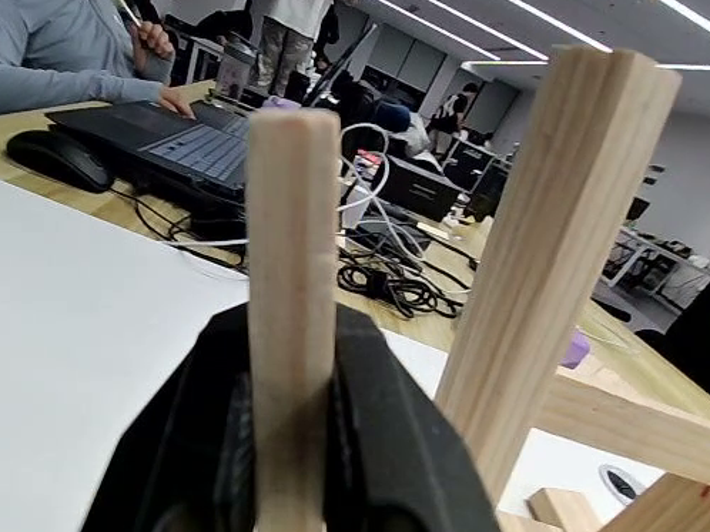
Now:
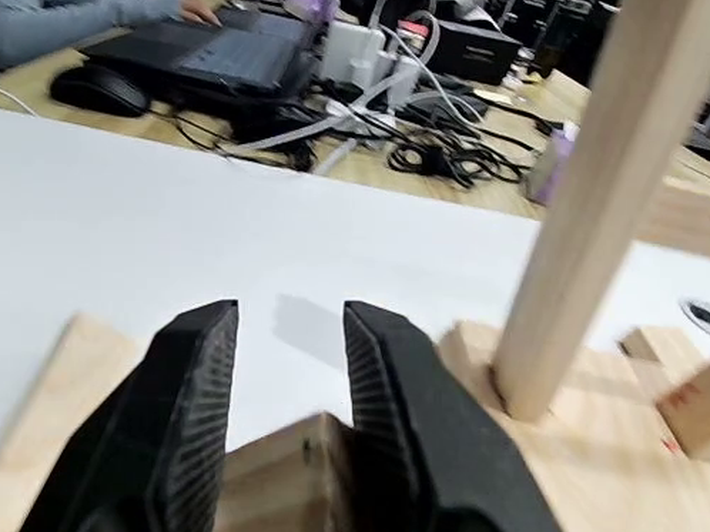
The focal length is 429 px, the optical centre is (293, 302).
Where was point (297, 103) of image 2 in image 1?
hidden
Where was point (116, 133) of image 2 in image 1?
[67, 205]
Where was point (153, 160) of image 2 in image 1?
[100, 240]
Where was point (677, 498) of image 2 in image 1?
out of view
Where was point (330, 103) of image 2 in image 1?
hidden
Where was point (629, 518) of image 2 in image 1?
out of view
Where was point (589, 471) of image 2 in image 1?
out of view
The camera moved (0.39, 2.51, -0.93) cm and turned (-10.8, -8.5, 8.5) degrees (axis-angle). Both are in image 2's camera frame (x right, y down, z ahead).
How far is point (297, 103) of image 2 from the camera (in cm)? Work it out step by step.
In image 1: hidden, so can't triangulate
Depth ≈ 54.8 cm
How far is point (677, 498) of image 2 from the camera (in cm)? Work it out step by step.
In image 1: out of view, so can't triangulate
Depth ≈ 19.9 cm
